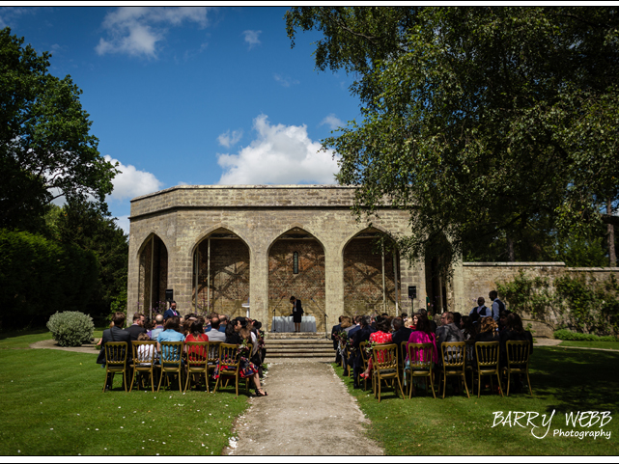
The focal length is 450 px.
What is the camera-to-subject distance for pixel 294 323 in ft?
51.8

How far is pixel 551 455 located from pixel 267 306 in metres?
11.9

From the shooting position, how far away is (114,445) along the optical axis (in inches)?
169

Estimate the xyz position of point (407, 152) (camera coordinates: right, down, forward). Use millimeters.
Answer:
(1637, -1332, 7680)

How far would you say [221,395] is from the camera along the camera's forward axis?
23.3ft

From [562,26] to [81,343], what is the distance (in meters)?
14.9

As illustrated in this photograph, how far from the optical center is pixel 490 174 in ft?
24.6

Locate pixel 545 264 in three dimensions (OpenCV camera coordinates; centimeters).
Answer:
(873, 122, 1707)

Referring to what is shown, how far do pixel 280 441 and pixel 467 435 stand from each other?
6.65 ft

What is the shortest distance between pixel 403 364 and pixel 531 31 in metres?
5.33

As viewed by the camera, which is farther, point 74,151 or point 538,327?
point 74,151

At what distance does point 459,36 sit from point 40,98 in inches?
731

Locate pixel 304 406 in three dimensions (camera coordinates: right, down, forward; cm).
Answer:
(-7, 256, 664)

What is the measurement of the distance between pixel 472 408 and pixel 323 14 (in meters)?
10.3

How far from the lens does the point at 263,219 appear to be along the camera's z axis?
16055mm

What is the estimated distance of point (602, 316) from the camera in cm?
1689

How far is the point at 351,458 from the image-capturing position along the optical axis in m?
3.93

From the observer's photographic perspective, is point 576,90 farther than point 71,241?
No

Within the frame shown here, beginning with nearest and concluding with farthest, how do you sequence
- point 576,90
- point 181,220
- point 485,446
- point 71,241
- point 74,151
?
point 485,446 < point 576,90 < point 181,220 < point 74,151 < point 71,241

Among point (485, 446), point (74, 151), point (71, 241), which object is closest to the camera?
point (485, 446)

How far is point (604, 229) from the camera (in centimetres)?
738

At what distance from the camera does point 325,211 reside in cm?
1613

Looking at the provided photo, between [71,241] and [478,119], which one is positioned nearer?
[478,119]
